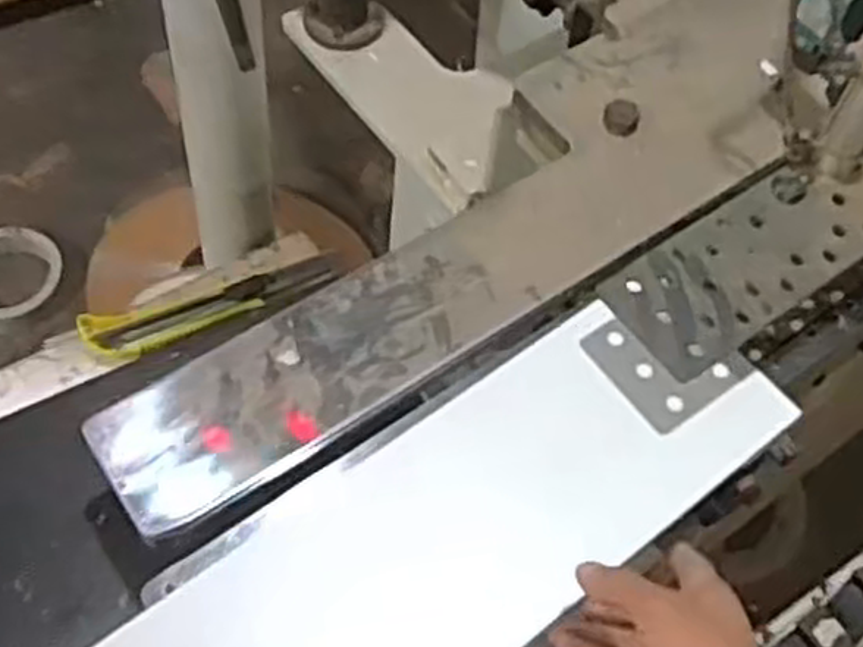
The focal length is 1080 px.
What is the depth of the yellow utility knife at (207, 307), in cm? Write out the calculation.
Edges: (81, 339), (336, 276)
Actual span across the line of sight ~ 19.5 cm
Apparent span = sqrt((336 - 81)**2 + (339 - 276)**2) = 263 px
Distance = focal length * actual span / apparent span = 1080 * 19.5 / 263 = 80.1 cm
